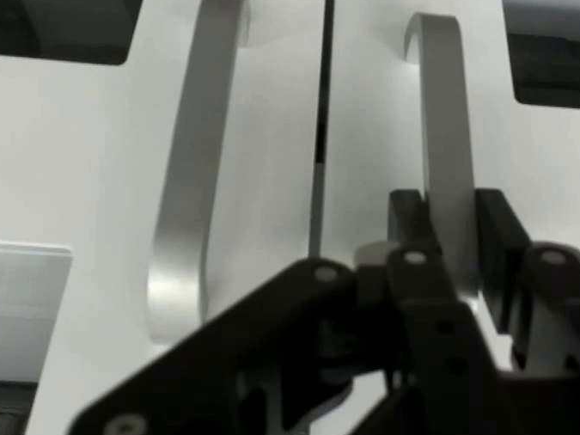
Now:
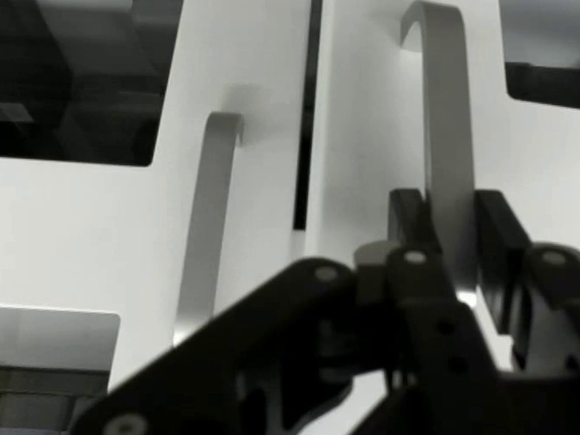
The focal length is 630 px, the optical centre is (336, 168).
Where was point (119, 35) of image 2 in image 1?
out of view
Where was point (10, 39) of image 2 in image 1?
out of view
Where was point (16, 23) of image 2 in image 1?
out of view
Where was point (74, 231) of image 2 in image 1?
[13, 144]
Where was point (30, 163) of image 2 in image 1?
out of view
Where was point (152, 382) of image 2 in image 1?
on the gripper
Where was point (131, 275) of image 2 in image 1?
[90, 202]
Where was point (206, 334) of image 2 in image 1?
on the gripper
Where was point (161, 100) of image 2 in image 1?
hidden
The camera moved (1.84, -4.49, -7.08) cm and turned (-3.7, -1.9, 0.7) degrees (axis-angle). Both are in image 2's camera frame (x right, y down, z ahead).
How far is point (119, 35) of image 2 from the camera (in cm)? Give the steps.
In image 1: out of view, so can't triangulate
Depth by eye ≈ 52.3 cm
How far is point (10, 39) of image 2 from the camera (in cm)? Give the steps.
In image 1: out of view, so can't triangulate
Depth by eye ≈ 46.2 cm
